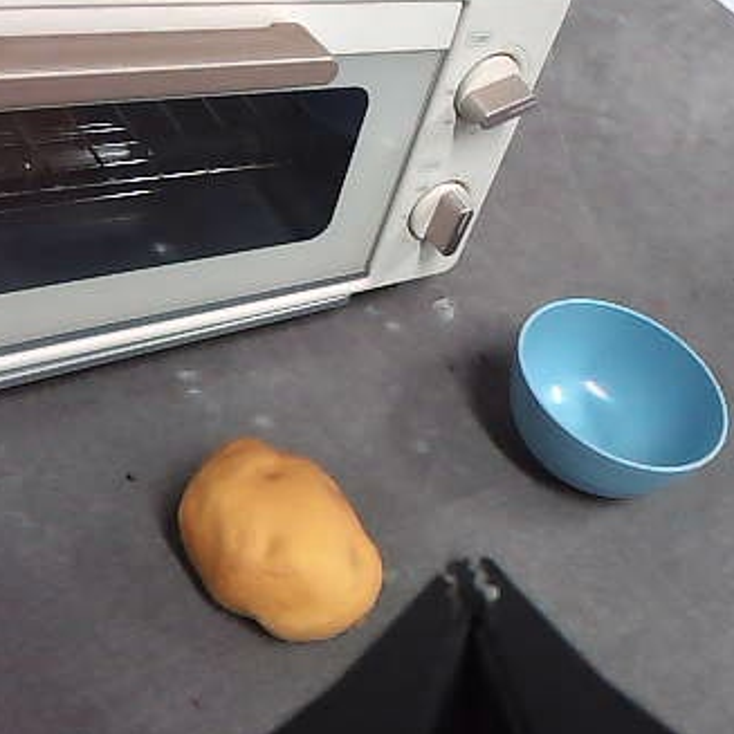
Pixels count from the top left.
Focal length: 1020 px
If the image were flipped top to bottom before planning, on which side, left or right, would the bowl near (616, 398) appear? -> Right.
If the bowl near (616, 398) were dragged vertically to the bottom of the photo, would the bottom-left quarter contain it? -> No.
